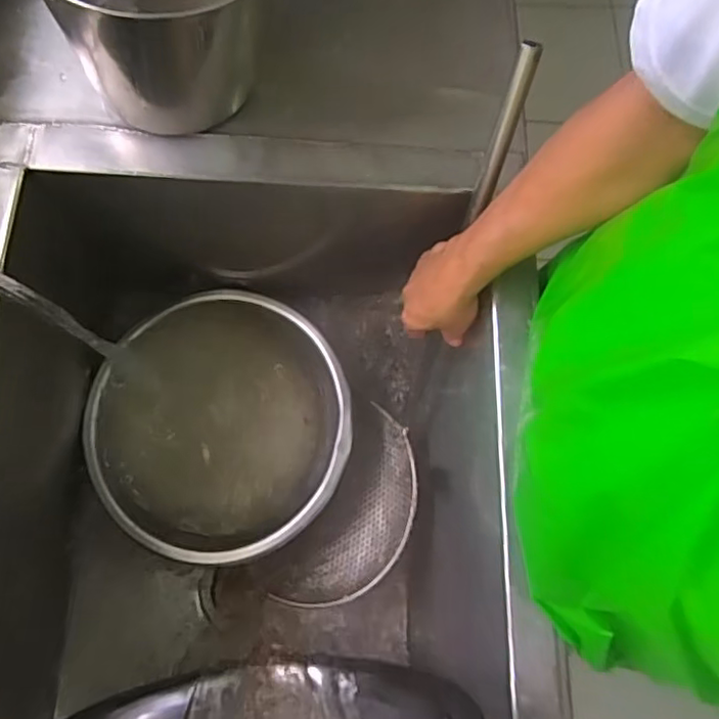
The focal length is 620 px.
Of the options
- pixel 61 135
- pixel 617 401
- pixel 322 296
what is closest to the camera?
pixel 617 401

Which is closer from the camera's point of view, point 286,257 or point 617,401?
point 617,401

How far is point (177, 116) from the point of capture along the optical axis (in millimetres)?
569

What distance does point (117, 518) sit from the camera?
797 mm

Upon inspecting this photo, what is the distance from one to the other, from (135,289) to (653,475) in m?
0.75

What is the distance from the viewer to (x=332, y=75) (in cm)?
73.8

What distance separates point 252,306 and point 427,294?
0.34m

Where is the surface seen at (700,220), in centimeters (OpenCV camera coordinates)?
(14.4, -6.3, 28.2)

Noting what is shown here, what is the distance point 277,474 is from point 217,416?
0.12 meters

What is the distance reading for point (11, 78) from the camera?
0.57m

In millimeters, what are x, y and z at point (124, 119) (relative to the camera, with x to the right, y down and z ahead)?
(-239, -243, 567)

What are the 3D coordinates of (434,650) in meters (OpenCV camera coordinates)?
(0.087, 0.377, 0.895)

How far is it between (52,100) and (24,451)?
44.0 centimetres

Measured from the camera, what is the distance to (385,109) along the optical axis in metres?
0.64

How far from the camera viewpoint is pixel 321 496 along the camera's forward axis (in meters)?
0.80

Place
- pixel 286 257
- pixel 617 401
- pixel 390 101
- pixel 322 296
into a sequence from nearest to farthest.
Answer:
pixel 617 401 < pixel 390 101 < pixel 286 257 < pixel 322 296

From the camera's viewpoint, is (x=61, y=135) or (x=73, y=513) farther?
(x=73, y=513)

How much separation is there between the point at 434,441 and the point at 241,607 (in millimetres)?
355

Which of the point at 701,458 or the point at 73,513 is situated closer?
the point at 701,458

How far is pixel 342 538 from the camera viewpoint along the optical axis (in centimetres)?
85.8

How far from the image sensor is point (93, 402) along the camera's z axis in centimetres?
81.7

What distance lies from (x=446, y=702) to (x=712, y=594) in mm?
534

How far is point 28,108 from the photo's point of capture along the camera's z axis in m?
0.56
